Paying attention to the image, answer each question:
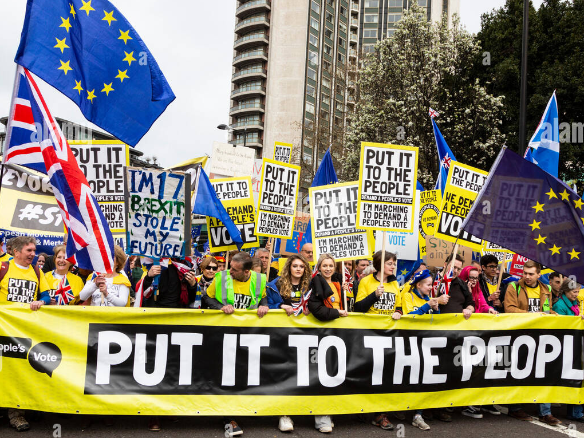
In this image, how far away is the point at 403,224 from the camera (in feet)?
23.1

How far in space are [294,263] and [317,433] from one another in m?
2.08

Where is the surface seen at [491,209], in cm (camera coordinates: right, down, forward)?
(243, -11, 614)

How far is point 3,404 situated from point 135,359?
128 centimetres

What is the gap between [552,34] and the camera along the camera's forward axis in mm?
20431

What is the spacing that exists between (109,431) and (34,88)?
143 inches

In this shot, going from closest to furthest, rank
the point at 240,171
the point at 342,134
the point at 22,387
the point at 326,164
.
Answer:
the point at 22,387 → the point at 326,164 → the point at 240,171 → the point at 342,134

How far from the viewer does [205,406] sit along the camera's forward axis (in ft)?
17.2

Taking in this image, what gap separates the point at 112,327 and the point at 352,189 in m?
4.15

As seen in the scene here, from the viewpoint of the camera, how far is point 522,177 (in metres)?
6.30

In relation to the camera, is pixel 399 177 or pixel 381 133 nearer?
pixel 399 177

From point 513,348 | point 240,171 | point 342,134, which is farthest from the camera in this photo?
point 342,134

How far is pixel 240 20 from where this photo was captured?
74.6 metres

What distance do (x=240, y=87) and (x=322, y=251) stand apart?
69.3m

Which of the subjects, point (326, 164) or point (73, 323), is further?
point (326, 164)

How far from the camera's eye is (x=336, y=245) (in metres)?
7.67

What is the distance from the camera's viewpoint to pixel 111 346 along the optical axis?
5.25 m

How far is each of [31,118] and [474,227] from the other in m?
5.16

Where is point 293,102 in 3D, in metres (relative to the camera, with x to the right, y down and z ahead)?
(0.24, -15.53, 68.70)

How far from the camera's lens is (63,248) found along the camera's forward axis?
7.13 meters

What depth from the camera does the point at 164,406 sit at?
5.18 metres

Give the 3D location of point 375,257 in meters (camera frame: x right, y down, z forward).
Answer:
(1.08, 0.50, 6.54)
